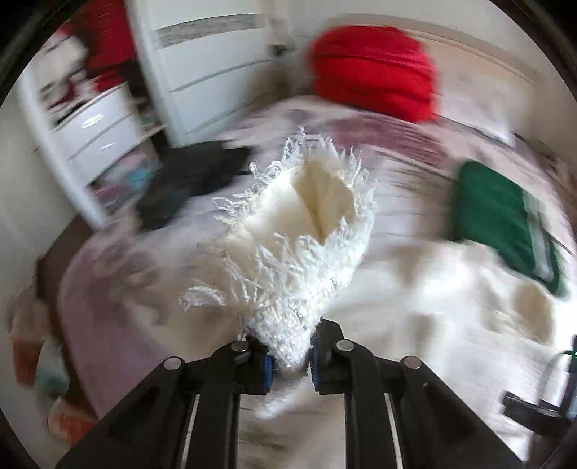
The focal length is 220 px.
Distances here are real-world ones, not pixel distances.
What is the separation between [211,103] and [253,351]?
1422mm

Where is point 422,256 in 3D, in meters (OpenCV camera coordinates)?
(0.230, 0.019, 0.336)

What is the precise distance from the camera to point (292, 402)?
226 mm

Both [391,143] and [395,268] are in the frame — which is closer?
[395,268]

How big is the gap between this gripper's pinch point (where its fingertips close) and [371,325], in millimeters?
203

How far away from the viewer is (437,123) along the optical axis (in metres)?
0.707

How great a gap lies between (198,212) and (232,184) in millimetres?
107

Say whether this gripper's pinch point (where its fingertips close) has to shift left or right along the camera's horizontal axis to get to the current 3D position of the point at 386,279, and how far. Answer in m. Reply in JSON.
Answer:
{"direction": "right", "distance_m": 0.152}

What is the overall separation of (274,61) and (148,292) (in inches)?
68.37

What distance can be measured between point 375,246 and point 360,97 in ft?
2.346

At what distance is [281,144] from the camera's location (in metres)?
0.634

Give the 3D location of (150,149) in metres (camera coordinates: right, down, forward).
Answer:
(-0.851, -0.587, 1.059)

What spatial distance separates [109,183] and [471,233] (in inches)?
59.64

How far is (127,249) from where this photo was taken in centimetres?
43.0

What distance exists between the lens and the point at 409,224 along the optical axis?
38.6 centimetres

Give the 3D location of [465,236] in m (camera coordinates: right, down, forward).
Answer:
(0.321, -0.017, 0.310)

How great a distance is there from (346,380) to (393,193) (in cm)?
46.5

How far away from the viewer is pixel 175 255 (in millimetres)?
405

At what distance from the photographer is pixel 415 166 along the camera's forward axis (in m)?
0.515

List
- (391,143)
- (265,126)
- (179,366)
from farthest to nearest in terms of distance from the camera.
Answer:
1. (265,126)
2. (391,143)
3. (179,366)

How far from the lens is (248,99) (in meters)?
1.274

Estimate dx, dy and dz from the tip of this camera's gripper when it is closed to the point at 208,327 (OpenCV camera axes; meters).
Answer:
(-0.124, 0.091, 0.177)

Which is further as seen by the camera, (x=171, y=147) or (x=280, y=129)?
(x=171, y=147)

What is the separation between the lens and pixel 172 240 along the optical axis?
43.1cm

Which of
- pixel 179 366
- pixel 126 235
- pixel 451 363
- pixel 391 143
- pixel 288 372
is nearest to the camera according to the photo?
pixel 179 366

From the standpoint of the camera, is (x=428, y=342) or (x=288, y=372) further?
(x=428, y=342)

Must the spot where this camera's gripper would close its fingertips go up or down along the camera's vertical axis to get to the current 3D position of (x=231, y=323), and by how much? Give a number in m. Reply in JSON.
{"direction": "down", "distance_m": 0.083}
